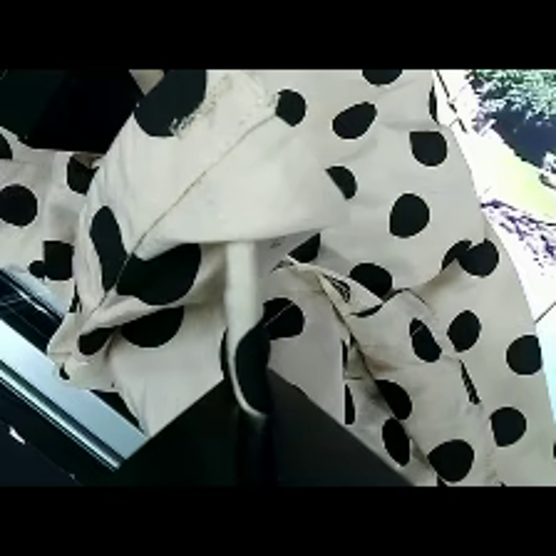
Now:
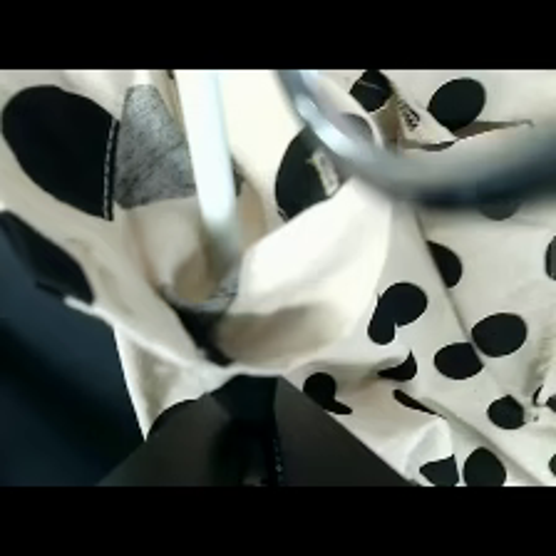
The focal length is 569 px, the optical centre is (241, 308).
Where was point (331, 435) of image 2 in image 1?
on the gripper
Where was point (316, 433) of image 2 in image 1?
on the gripper
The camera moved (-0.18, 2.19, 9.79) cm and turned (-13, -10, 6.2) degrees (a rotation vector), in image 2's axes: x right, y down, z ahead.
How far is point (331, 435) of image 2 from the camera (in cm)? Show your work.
Same point in image 1: it moves with the camera, so can't triangulate
Depth by eye: about 14.4 cm
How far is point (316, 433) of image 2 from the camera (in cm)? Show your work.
Same point in image 1: it moves with the camera, so can't triangulate
Depth by eye: about 14.6 cm
